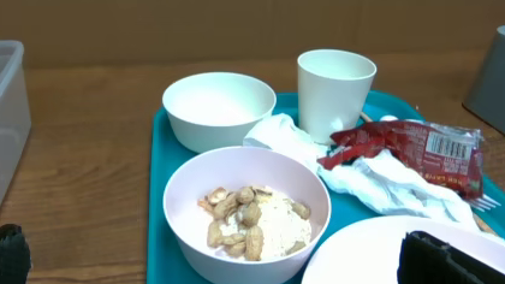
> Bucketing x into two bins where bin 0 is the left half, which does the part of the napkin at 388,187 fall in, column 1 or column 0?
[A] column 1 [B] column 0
[A] column 1
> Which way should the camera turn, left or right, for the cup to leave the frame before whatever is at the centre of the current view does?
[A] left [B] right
[A] left
